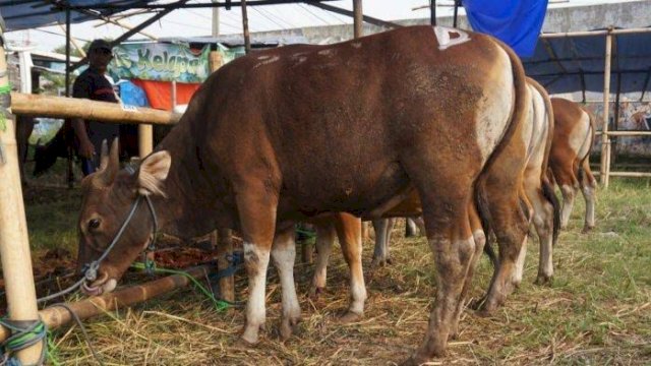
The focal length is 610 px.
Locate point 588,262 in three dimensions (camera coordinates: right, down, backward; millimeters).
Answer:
(2671, 811, -6172)

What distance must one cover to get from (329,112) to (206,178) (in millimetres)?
1038

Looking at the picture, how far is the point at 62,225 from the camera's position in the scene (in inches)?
304

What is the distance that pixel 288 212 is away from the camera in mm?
4152

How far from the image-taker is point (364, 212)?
4.01m

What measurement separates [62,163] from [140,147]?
10669mm

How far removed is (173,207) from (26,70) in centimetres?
1692

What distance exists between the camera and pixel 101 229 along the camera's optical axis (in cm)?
394

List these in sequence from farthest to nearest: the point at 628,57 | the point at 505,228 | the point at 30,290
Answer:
1. the point at 628,57
2. the point at 505,228
3. the point at 30,290

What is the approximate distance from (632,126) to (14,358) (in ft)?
73.8

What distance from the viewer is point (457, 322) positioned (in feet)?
13.1

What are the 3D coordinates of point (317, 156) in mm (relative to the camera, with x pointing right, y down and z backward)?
(-46, -164, -3691)

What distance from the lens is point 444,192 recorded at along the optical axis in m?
3.44

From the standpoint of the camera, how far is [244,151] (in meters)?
3.79

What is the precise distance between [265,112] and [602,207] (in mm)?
7936

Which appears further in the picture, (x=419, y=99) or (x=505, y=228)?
(x=505, y=228)

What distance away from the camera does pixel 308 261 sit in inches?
247

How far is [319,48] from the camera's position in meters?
3.97

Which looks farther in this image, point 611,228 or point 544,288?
point 611,228

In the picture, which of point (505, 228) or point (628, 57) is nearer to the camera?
point (505, 228)

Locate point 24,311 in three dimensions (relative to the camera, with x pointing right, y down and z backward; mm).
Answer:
(-1499, 642, -3029)

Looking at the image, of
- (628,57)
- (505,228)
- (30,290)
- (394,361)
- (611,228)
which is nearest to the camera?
(30,290)

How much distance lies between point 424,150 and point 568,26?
1787 cm
